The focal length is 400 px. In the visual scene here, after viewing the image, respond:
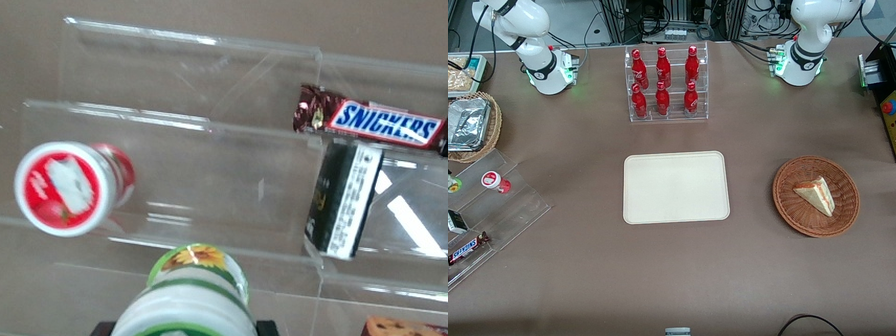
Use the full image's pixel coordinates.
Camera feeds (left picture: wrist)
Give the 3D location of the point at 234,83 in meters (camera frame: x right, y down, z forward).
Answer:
(0.009, -0.081, 0.394)

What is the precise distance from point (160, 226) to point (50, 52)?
19.9 cm

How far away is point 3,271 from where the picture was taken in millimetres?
364

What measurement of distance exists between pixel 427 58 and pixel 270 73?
15.0 centimetres

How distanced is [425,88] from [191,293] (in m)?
0.352

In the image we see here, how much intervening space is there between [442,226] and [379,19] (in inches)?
8.23

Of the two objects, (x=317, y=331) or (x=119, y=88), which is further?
(x=119, y=88)

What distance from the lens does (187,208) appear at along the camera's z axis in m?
0.399

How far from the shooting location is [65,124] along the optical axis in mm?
394

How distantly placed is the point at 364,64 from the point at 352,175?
179 mm

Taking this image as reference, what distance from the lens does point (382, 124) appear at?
350 millimetres

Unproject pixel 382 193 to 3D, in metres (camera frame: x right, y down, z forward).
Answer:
(0.154, 0.025, 0.395)

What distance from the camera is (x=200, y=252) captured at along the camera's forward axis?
0.635 feet

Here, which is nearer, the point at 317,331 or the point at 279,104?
the point at 317,331

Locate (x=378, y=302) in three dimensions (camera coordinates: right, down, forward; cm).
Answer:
(10.2, 8.9, 26.3)

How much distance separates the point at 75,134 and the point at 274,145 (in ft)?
0.639

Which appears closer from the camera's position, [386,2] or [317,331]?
[317,331]

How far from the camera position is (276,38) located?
392 mm

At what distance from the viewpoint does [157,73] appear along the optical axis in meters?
0.393

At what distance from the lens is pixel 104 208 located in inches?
9.09

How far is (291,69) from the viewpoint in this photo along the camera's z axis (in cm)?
39.4
